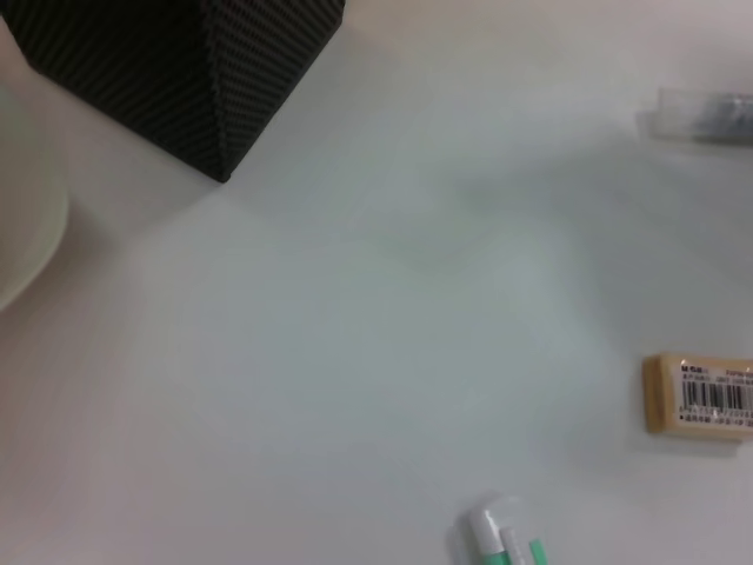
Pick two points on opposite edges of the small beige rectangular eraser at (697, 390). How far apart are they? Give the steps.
Real size ≈ 2.3 cm
Edges: (695, 437), (699, 355)
Size in pixels = √((699 - 695)² + (437 - 355)²) = 82 px
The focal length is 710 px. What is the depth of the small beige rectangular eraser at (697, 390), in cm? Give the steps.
Distance = focal length × real size / size in pixels = 710 × 2.3 / 82 = 19.9 cm
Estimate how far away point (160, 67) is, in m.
0.170
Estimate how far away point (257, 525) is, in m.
0.188
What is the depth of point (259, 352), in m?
0.201
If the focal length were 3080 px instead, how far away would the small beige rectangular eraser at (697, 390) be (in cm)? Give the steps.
Distance = focal length × real size / size in pixels = 3080 × 2.3 / 82 = 86.4 cm
